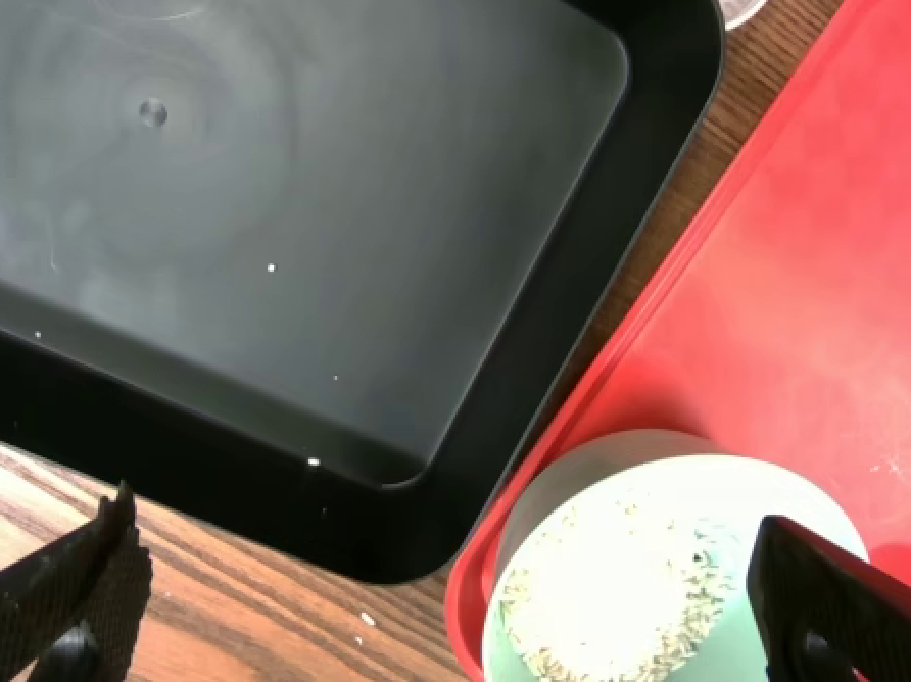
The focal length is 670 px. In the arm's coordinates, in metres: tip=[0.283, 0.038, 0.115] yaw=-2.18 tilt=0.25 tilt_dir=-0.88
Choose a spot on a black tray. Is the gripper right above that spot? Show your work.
Black tray: at (227, 190)
Where the gripper would land: (420, 339)
Error right in the picture ~ -0.059 m
Error up in the picture ~ 0.048 m
Picture right, in the arm's axes = (cos(yaw), sin(yaw)) = (cos(-2.18), sin(-2.18)) = (-0.572, -0.820)
Picture up, in the arm's axes = (-sin(yaw), cos(yaw)) = (0.820, -0.572)
Move = error right * picture right + error up * picture up = -0.059 * (-0.572, -0.820) + 0.048 * (0.820, -0.572) = (0.073, 0.021) m
Goal = tip + move = (0.283, 0.038) + (0.073, 0.021) = (0.356, 0.059) m
Distance to move = sqrt(0.073**2 + 0.021**2) = 0.076 m
Lined up (within 0.02 m)? 0.076 >= 0.02, so no
